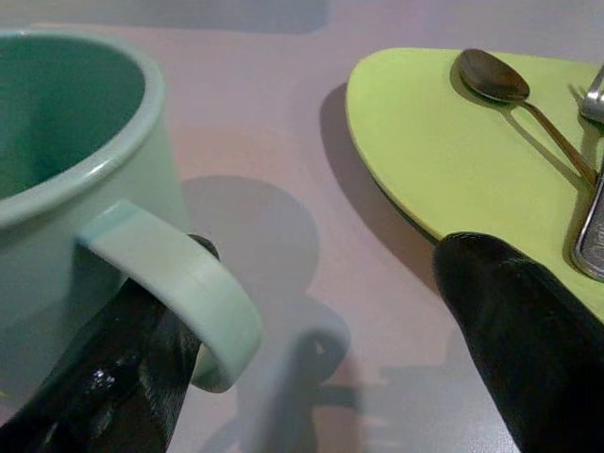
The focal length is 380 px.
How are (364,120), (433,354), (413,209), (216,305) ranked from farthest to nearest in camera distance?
1. (364,120)
2. (413,209)
3. (433,354)
4. (216,305)

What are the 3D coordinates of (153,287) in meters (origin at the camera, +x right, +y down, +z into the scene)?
(-0.026, 0.011, 0.065)

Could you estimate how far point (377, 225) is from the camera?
0.566 feet

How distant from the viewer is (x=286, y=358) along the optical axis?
13.3cm

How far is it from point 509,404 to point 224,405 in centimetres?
8.4

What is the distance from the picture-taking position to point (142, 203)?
0.295 feet

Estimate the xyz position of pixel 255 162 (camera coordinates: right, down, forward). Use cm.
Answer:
(-2.5, -3.2, 20.5)

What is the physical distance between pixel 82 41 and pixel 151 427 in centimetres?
10.9

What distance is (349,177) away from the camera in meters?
0.195

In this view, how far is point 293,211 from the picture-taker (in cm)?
18.0

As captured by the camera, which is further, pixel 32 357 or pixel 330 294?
pixel 330 294

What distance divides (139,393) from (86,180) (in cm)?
3.9

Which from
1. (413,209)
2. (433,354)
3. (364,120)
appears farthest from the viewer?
(364,120)

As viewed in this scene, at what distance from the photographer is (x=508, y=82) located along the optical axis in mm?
249

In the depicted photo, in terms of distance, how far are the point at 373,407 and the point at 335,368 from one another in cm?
1.7

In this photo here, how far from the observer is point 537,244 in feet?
0.550

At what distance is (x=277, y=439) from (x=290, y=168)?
128mm

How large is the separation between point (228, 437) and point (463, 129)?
197 millimetres

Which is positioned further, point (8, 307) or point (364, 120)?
point (364, 120)

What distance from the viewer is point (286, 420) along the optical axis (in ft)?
0.392

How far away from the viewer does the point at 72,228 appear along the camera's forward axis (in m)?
0.072

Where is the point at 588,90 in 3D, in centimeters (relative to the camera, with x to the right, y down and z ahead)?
(18.7, -8.7, 24.7)

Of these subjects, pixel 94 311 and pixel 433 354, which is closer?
pixel 94 311
